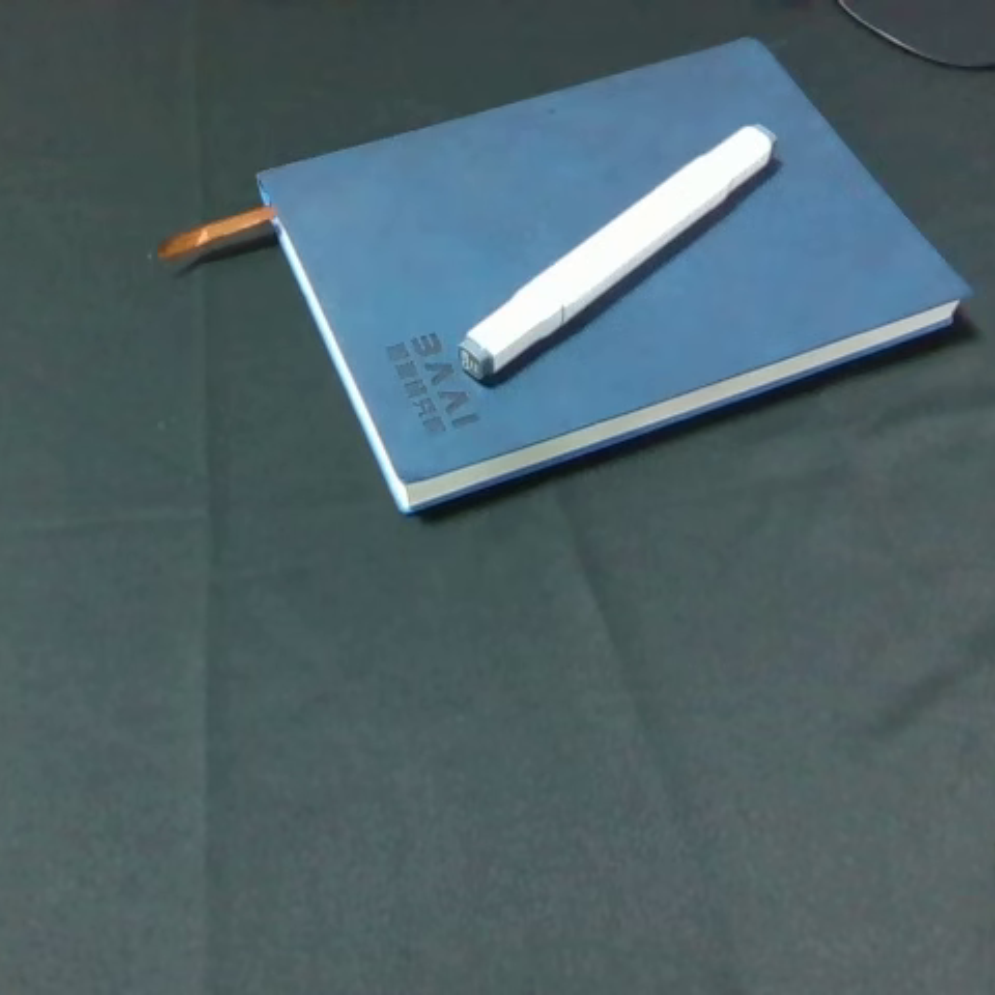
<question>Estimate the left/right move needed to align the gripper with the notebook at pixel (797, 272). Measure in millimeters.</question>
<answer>right by 123</answer>
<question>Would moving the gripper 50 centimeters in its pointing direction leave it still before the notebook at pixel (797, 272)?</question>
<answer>no</answer>
